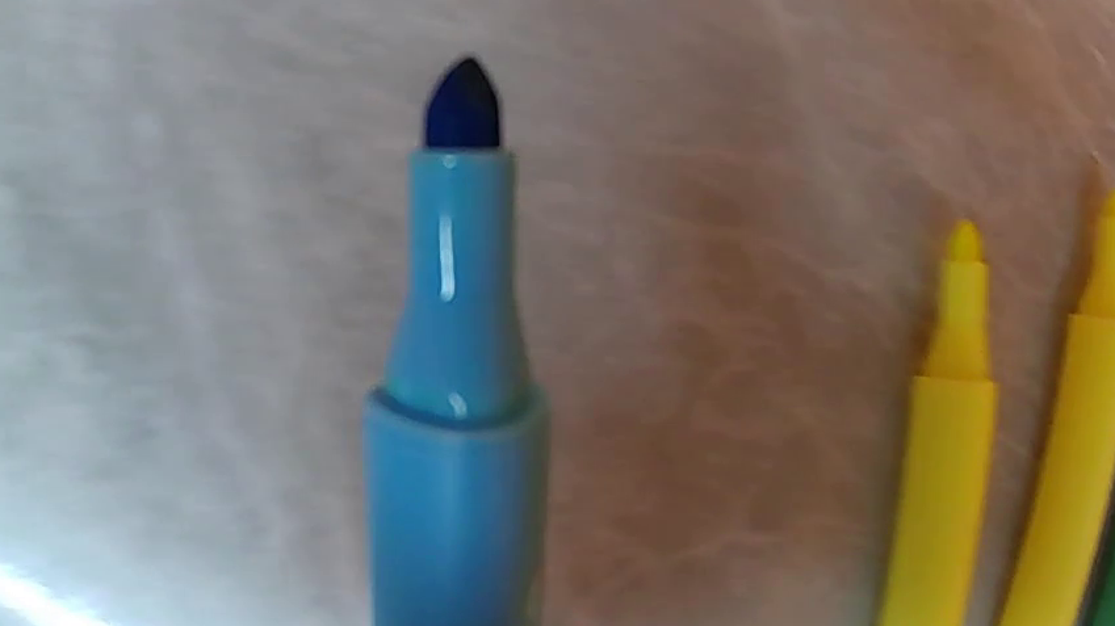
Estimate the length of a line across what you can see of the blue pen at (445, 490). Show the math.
True span: about 1.4 cm
Endpoints: (368, 490), (544, 490)
Span in pixels = 544 - 368 = 176 px
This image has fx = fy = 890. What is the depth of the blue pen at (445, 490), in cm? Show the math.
Depth = focal length * true span / span in pixels = 890 * 1.4 / 176 = 7.1 cm
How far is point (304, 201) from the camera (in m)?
0.13
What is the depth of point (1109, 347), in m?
0.12
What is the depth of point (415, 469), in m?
0.07
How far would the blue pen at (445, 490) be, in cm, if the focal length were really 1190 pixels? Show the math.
Depth = focal length * true span / span in pixels = 1190 * 1.4 / 176 = 9.5 cm
